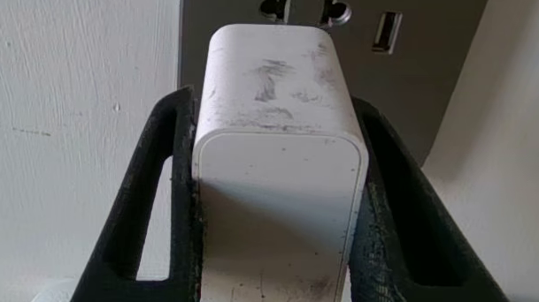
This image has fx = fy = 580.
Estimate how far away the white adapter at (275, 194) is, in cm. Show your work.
Actual size ≈ 2.8 cm
Edges: (199, 194), (362, 194)
Size in pixels = 362 - 199 = 163 px
Distance from the camera = focal length × actual size / size in pixels = 580 × 2.8 / 163 = 10.0 cm
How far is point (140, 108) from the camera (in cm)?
19.6
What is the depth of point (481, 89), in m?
0.20
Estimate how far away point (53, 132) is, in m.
0.20
